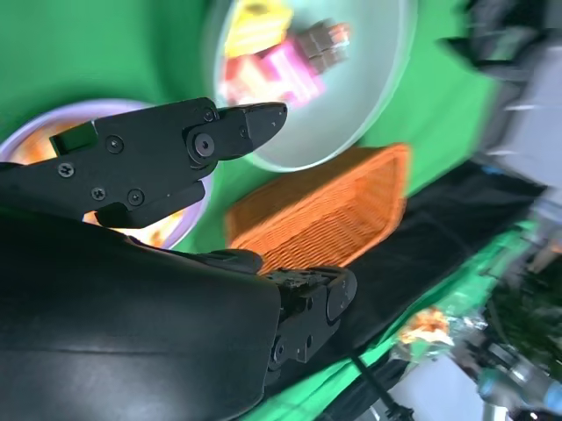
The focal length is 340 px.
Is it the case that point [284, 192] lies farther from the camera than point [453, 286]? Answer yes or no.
No.
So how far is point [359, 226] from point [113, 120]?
522 mm.
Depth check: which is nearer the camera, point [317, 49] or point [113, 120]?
Point [113, 120].
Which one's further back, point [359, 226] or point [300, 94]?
Point [359, 226].
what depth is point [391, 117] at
547 mm.
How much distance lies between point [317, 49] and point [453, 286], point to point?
952 mm.
